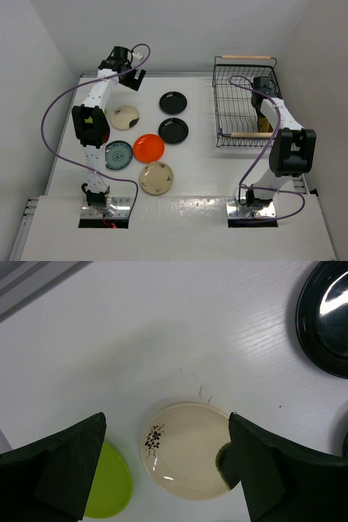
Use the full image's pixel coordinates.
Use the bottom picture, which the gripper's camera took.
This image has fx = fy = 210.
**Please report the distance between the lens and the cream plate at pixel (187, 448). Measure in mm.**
312mm

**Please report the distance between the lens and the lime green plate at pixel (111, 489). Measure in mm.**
348mm

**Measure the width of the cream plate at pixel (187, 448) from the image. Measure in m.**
0.114m

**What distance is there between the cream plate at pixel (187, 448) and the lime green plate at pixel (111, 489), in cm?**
15.0cm

